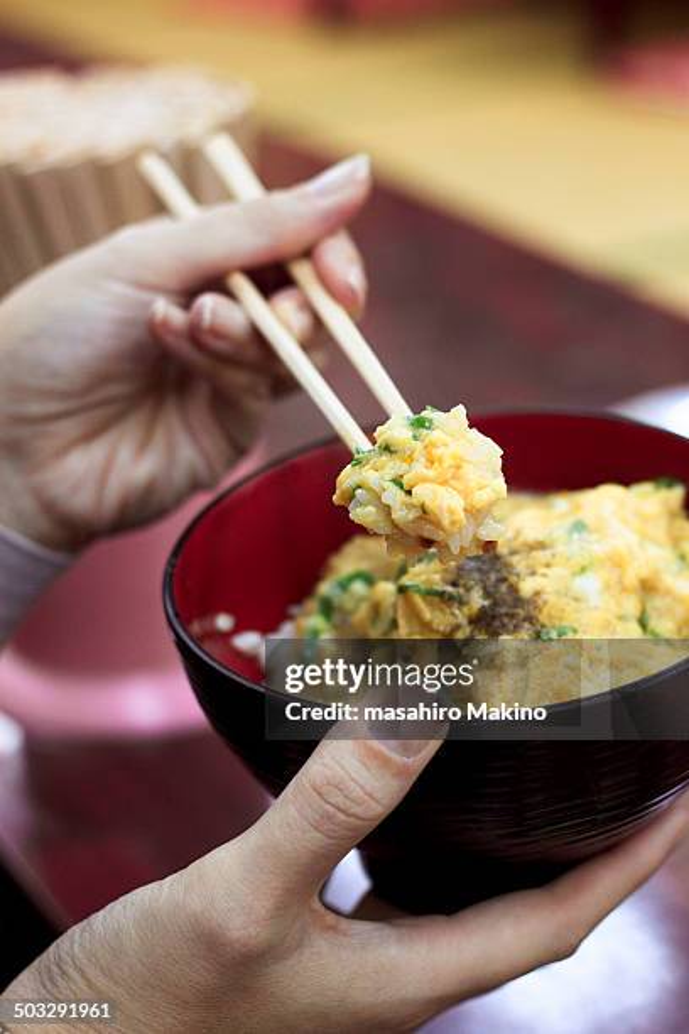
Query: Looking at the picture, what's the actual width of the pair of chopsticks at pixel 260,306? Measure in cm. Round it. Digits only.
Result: 2
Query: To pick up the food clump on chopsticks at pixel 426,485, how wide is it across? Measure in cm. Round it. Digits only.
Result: 4
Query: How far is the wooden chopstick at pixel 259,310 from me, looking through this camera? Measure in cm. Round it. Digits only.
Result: 49
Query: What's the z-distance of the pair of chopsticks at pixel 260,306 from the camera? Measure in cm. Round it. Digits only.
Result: 49
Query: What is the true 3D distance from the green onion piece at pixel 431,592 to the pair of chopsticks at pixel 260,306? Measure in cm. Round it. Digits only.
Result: 11
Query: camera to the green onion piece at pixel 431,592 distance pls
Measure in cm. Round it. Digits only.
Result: 43
